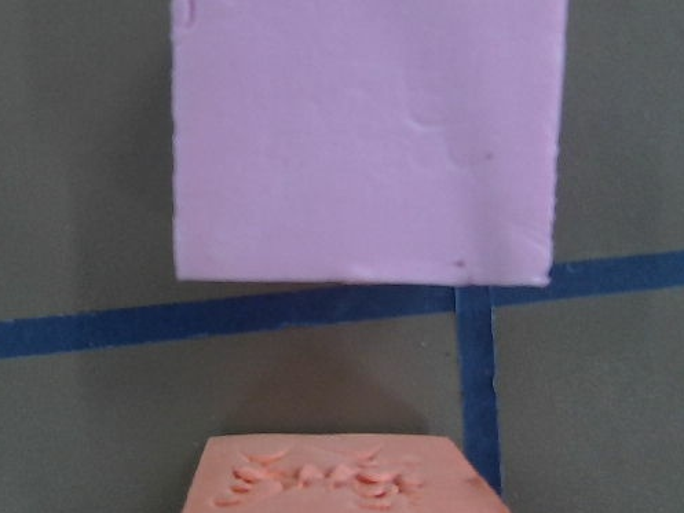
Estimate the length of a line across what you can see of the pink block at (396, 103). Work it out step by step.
Actual size ≈ 6.1 cm
Endpoints: (174, 103), (559, 103)
Size in the image = 559 - 174 = 385 px
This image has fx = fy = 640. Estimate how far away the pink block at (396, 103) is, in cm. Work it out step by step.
Depth = focal length × actual size / size in the image = 640 × 6.1 / 385 = 10.1 cm
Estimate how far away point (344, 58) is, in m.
0.10
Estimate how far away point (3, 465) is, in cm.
16.6
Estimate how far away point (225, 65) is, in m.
0.10
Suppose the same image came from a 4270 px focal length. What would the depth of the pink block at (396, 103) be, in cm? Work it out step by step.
Depth = focal length × actual size / size in the image = 4270 × 6.1 / 385 = 67.7 cm
